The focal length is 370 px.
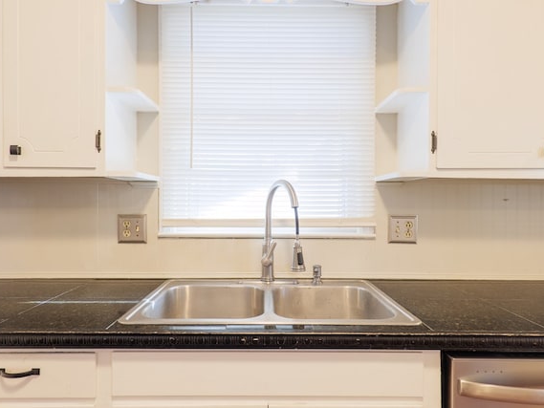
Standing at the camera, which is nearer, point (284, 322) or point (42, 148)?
point (284, 322)

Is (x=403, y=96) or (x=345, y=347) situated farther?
(x=403, y=96)

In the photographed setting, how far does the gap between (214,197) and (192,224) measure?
0.48 ft

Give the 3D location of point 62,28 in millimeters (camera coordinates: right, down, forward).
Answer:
(-681, -572, 1181)

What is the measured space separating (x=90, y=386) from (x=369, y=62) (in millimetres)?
1504

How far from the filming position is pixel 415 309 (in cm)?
111

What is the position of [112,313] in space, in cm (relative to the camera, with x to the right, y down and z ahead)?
(-45, 31, 103)

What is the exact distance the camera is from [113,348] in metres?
0.89

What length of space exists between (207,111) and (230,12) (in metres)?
0.42

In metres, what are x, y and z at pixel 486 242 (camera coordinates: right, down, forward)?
(0.88, 0.16, 1.54)

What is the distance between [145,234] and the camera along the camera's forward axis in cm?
151

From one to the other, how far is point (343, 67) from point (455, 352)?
3.77ft

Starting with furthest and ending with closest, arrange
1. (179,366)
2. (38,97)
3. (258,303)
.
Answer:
(258,303) > (38,97) > (179,366)

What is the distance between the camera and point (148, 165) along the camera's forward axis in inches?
60.4

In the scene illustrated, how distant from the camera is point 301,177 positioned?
1568 mm

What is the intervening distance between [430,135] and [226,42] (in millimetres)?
899

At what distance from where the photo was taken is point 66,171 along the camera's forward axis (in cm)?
120

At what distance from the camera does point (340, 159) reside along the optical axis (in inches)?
61.7

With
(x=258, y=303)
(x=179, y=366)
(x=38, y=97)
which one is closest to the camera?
(x=179, y=366)

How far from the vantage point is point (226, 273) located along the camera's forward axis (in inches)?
59.9

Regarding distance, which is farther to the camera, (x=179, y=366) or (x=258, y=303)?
(x=258, y=303)

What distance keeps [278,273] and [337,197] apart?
0.40 m

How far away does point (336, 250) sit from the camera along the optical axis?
1.54 m
